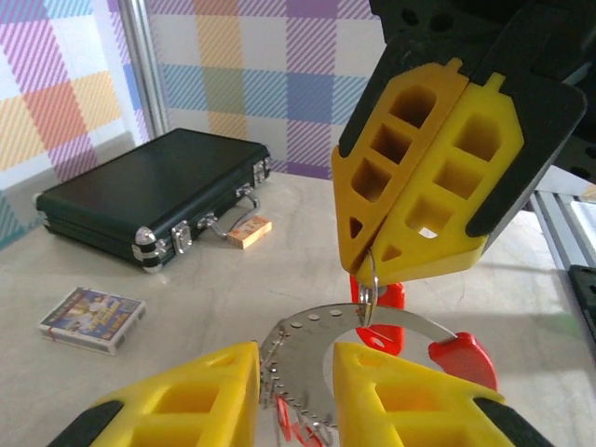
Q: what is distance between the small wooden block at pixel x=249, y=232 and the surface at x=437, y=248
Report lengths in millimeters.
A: Approx. 415 millimeters.
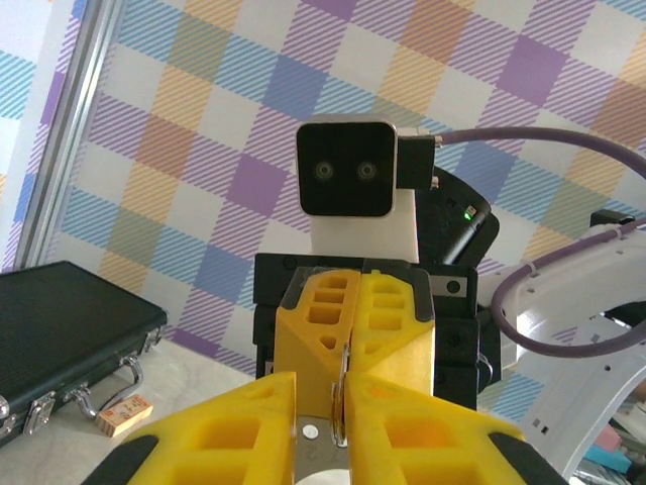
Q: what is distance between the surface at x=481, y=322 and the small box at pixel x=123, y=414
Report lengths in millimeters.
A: Approx. 413 millimeters.
